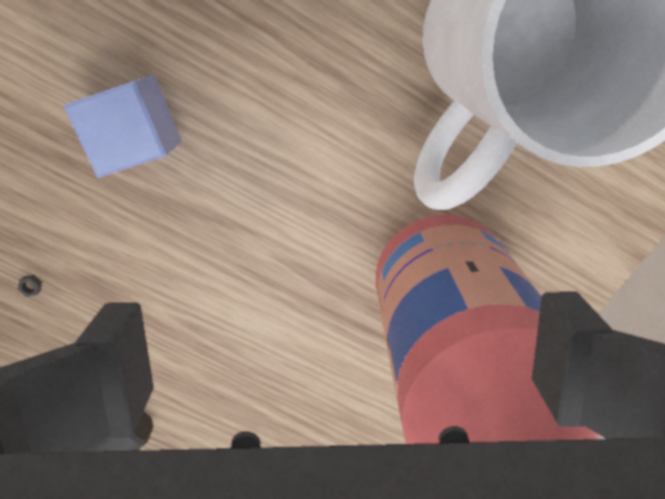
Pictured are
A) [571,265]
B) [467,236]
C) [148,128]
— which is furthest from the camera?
[571,265]

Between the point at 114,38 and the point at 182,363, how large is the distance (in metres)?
0.166

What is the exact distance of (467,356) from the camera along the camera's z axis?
18.0 centimetres

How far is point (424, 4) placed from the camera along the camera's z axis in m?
0.249

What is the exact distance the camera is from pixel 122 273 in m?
0.294

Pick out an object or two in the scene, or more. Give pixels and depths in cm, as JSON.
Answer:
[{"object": "nut", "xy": [27, 289], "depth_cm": 29.5}, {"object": "block", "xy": [123, 126], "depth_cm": 23.6}, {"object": "mug", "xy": [565, 81], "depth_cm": 24.5}, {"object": "bottle", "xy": [462, 334], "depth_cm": 18.6}]

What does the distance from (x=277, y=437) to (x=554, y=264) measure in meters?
0.179

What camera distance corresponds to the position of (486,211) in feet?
0.933

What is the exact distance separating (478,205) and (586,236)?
0.189 ft

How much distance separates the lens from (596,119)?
0.200 meters

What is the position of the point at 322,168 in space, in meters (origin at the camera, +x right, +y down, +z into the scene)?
(-0.005, -0.038, 0.275)

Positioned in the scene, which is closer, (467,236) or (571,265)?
(467,236)

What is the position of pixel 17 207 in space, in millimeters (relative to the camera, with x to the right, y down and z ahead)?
(-152, -20, 280)

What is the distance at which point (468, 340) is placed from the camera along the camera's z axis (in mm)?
182

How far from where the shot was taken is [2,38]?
0.826 ft

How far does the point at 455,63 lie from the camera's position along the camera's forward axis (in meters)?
0.195

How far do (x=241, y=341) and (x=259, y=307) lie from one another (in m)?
0.023

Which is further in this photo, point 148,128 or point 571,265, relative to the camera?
point 571,265
